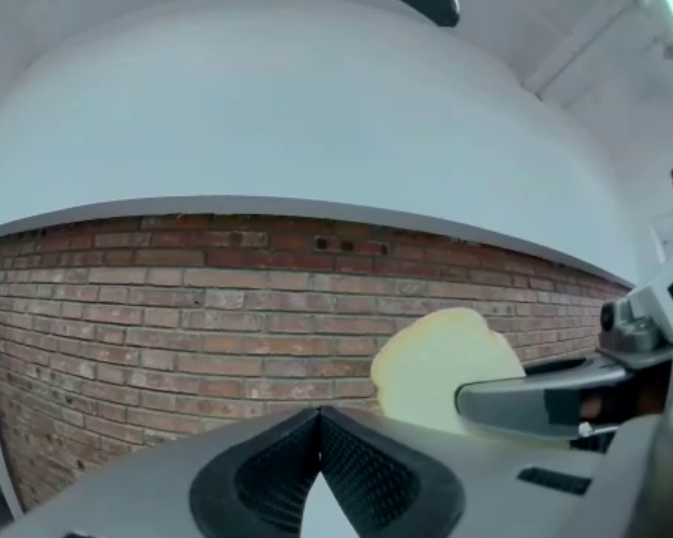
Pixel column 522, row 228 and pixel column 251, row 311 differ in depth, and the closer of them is pixel column 251, row 311.
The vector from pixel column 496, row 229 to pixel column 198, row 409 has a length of 40.0 inches.
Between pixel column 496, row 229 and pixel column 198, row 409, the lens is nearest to pixel column 198, row 409.
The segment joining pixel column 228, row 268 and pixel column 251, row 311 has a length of 5.4 inches.
